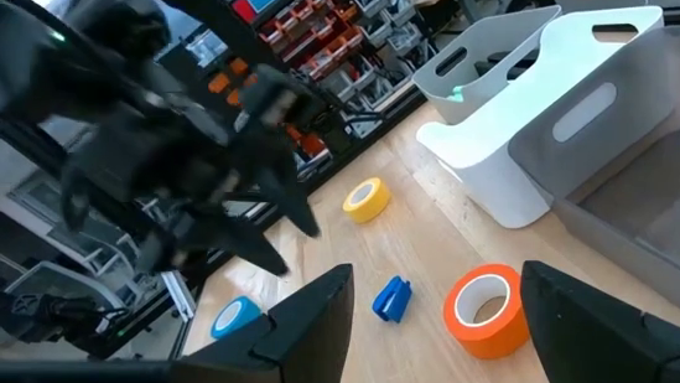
The distance separating the yellow tape at pixel (366, 200) from the fingertips is 0.405m.
